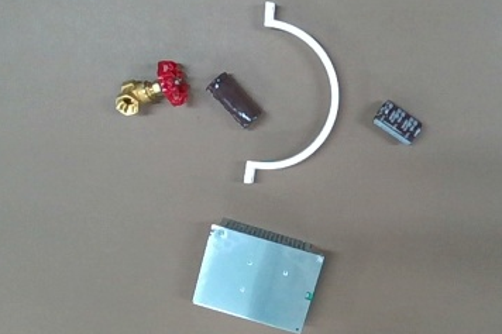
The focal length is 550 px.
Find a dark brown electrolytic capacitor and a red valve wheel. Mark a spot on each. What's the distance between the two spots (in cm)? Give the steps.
Dark brown electrolytic capacitor: at (226, 88), depth ≈ 59.7 cm
Red valve wheel: at (172, 78), depth ≈ 58.1 cm
Offset across the image ≈ 5.6 cm
Depth offset = 59.7 - 58.1 = 1.6 cm
Total distance = √(offset across the image² + depth offset²) = √(5.6² + 1.6²) = 5.8 cm
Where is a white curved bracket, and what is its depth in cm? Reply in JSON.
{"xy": [272, 21], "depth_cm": 58.5}
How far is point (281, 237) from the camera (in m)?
0.637
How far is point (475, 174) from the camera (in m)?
0.617
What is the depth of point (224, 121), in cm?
62.5
